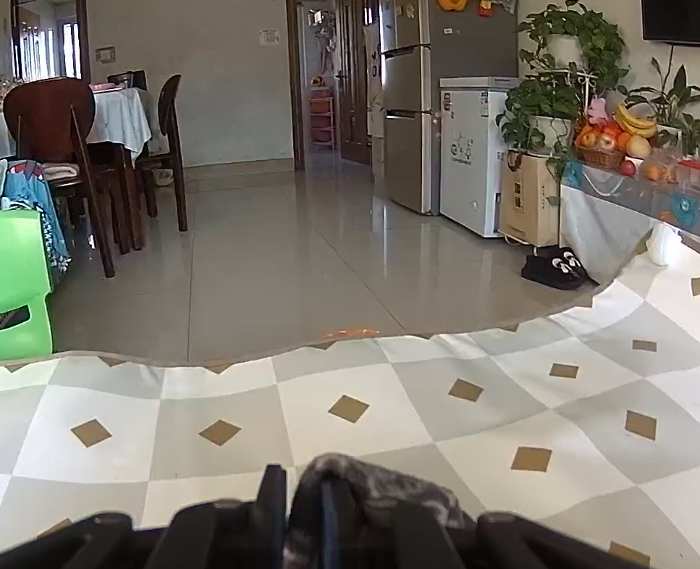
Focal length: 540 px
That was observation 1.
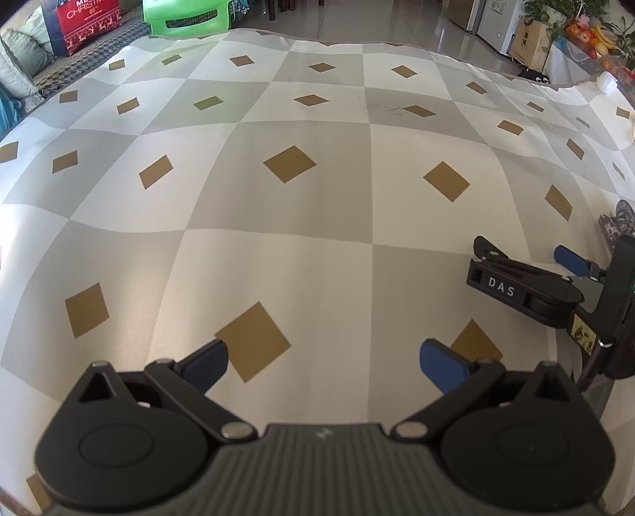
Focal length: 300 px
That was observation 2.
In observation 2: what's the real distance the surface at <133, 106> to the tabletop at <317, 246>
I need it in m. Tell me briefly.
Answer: About 0.46 m, straight-line.
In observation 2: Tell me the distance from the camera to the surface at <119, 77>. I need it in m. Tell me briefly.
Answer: About 0.43 m.
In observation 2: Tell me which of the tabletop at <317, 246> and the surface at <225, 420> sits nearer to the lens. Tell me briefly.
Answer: Should be the surface at <225, 420>.
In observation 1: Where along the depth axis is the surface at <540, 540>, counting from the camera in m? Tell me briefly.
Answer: Depth: 0.08 m.
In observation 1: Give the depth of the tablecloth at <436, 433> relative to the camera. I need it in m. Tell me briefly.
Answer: About 0.64 m.
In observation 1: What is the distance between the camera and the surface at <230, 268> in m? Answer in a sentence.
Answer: The surface at <230, 268> sits about 2.12 m away.
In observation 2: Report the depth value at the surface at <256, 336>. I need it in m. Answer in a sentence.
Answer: I'd say 0.21 m.
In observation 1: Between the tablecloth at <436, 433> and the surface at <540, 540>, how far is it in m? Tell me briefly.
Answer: Estimated: 0.58 m.
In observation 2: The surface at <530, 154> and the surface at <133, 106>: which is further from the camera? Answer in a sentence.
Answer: The surface at <133, 106>, it's more distant.
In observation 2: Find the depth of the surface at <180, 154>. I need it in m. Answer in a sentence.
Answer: It's 0.31 m away.
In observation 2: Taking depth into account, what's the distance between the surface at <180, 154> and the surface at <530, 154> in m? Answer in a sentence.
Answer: They're about 0.48 m apart.
